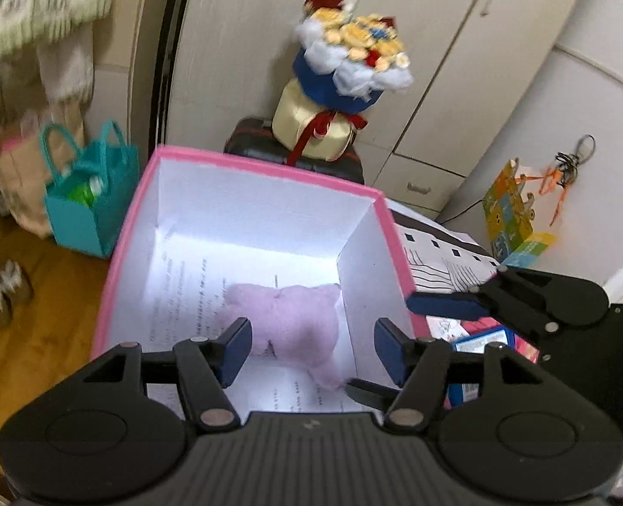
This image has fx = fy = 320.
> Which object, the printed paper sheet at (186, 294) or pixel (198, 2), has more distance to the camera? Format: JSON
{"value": "pixel (198, 2)"}
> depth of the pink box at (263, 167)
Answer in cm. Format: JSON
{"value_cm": 25.9}
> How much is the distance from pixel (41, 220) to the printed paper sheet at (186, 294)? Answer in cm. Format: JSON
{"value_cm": 81.1}
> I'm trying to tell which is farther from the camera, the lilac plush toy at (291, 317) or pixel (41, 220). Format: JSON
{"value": "pixel (41, 220)"}
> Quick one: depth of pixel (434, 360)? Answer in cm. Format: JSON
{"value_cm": 8.6}
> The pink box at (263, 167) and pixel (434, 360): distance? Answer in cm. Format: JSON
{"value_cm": 21.5}
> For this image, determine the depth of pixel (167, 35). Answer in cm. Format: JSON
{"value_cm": 46.4}
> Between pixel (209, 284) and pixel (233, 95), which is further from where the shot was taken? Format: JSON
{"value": "pixel (233, 95)"}
